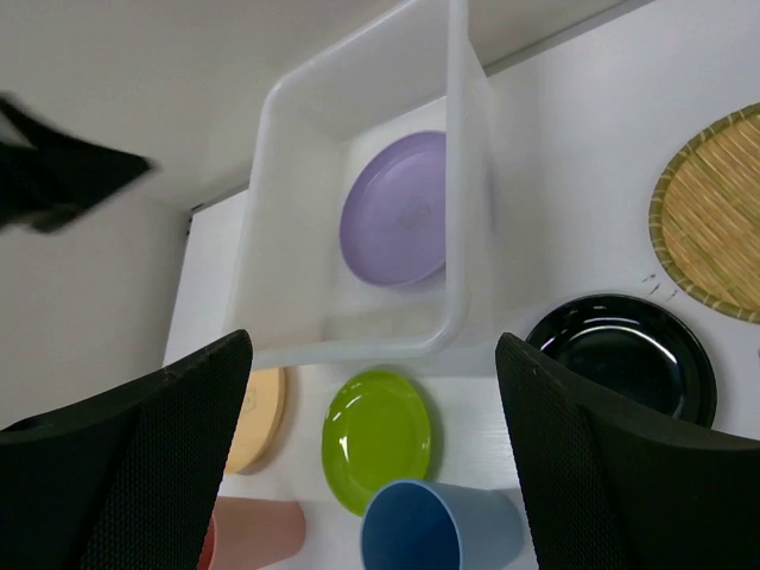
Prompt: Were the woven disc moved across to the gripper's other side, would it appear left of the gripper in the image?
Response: yes

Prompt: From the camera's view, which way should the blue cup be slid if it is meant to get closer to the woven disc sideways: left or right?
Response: right

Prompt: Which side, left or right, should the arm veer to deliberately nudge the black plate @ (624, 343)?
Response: right

